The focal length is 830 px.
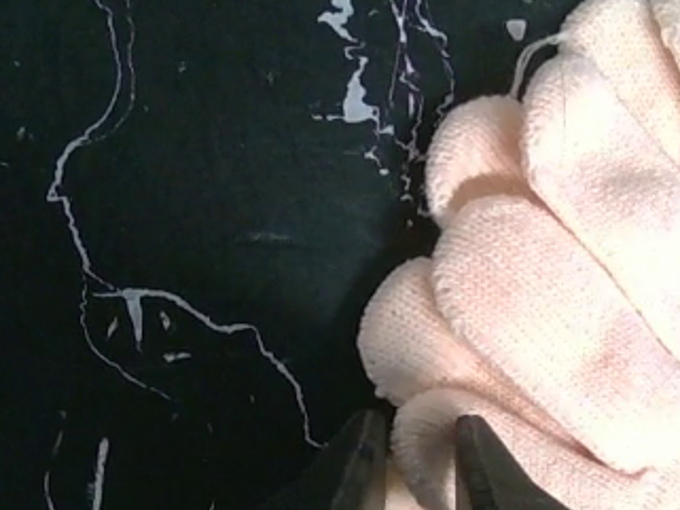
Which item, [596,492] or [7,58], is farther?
[596,492]

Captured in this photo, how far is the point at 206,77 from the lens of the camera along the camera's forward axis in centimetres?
14.1

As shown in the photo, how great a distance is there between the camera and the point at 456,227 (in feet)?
0.483

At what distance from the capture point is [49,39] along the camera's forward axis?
5.20 inches

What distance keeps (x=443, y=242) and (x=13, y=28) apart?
75 mm

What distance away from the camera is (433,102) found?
156 mm

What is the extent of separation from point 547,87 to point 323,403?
70mm

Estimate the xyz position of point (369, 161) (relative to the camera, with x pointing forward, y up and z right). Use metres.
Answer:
(0.152, 0.017, 0.006)

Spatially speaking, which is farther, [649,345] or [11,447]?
[649,345]

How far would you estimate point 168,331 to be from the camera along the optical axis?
140mm

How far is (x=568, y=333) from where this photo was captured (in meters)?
0.150

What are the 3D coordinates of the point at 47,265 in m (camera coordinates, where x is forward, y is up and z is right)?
(0.133, -0.002, -0.045)

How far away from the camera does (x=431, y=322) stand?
14.7cm

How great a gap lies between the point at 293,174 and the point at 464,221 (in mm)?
31

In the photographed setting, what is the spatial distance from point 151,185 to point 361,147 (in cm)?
3.7

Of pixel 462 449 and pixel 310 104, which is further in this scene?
pixel 310 104

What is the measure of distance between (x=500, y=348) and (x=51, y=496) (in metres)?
0.079

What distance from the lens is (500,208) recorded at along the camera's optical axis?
0.147 m

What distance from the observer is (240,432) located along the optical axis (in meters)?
0.145

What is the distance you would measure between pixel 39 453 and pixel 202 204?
0.047 m

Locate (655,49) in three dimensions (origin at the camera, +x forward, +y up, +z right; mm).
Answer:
(166, 42, 64)
